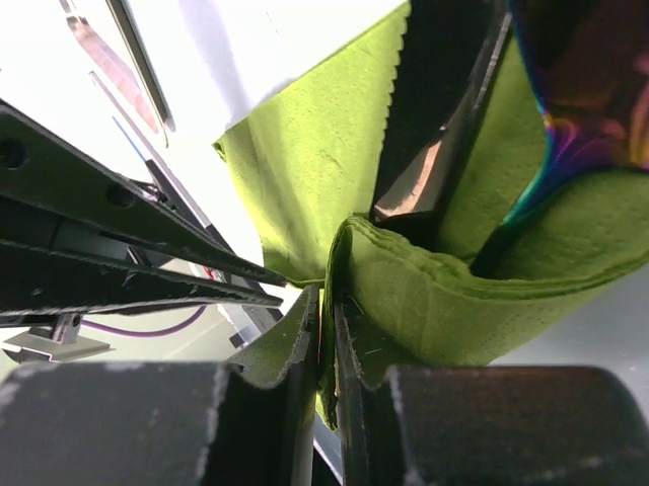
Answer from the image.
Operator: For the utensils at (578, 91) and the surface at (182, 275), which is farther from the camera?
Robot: the surface at (182, 275)
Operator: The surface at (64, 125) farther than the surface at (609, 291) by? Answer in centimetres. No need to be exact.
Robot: 57 cm
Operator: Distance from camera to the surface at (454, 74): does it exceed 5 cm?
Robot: yes
